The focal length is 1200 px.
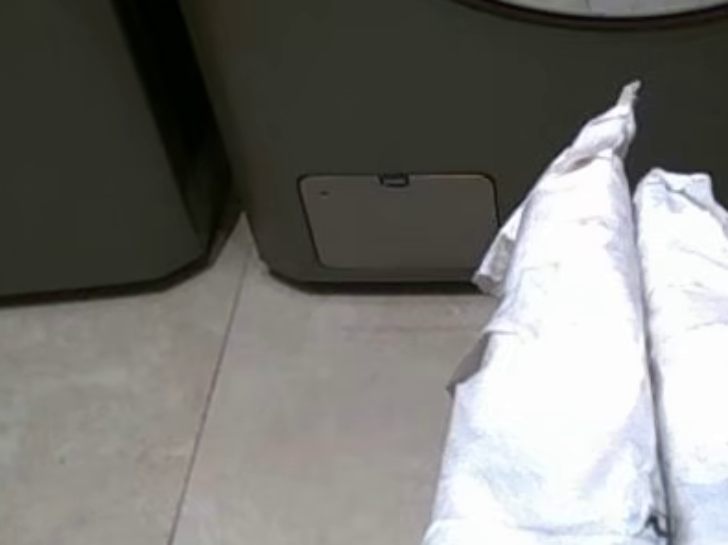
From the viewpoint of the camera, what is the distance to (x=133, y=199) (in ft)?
3.410

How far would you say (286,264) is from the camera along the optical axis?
1073 millimetres

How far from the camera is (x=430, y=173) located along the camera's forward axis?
959mm

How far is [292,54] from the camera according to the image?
35.21 inches

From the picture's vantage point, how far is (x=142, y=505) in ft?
3.187

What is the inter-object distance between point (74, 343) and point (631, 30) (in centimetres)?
56.7

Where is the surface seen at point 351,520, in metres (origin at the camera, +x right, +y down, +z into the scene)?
(-0.007, 0.189, 0.931)

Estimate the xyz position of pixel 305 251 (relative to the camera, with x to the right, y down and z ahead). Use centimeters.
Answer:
(-4.7, -2.0, 105.0)

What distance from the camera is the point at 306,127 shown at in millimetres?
945

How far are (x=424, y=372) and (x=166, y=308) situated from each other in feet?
0.829

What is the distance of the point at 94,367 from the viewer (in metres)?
1.078

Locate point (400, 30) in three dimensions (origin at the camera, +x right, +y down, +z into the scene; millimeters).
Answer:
(29, -177, 867)

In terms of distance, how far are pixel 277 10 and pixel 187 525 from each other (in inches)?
15.73

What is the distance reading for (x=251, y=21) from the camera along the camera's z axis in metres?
0.882

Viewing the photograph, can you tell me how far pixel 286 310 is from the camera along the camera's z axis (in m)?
1.088
